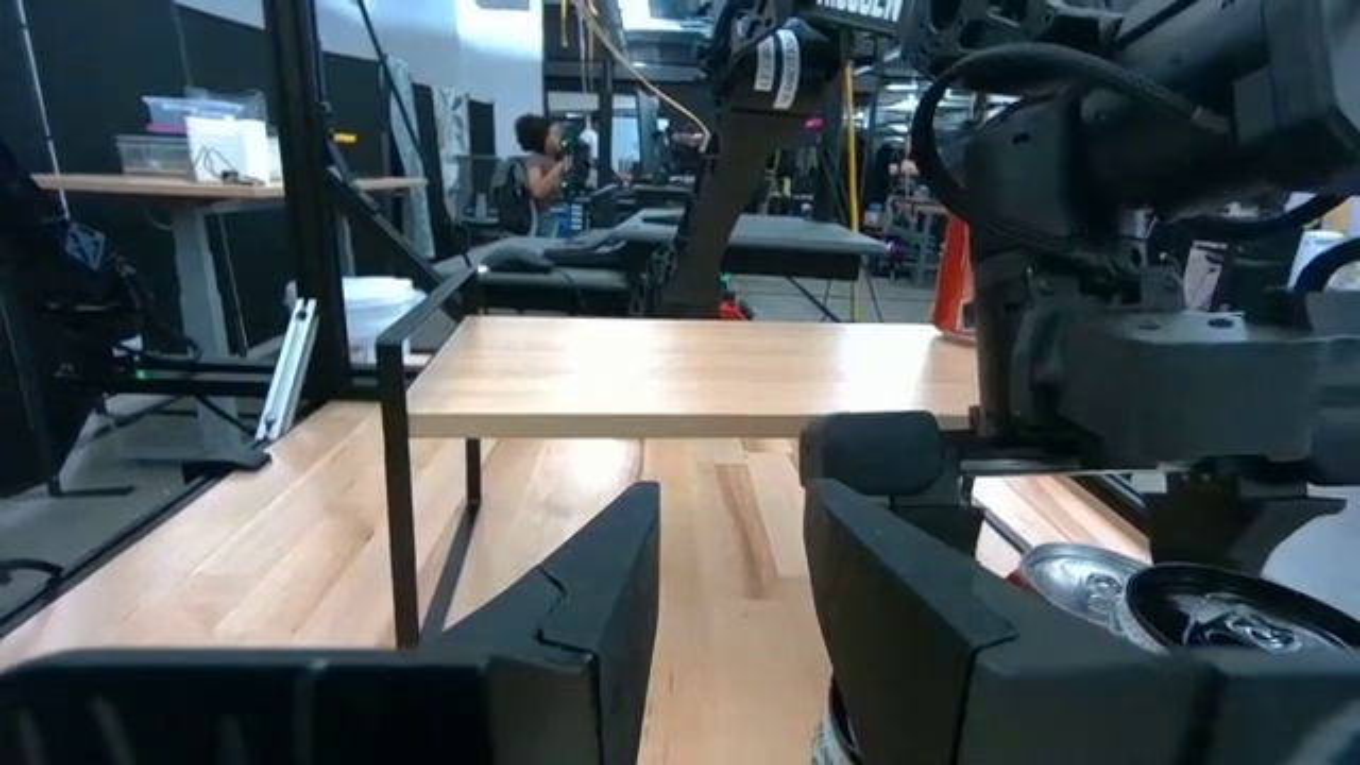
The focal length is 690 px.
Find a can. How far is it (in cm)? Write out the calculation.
Pixel: (1193, 606)
Endpoints: (1120, 606), (1337, 610)
Span in pixels = sqrt((1337 - 1120)^2 + (610 - 606)^2) = 217 px
True span: about 5.0 cm
Depth = focal length * true span / span in pixels = 690 * 5.0 / 217 = 15.9 cm
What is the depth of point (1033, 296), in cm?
22.9
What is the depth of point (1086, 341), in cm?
20.8
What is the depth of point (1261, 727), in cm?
3.6
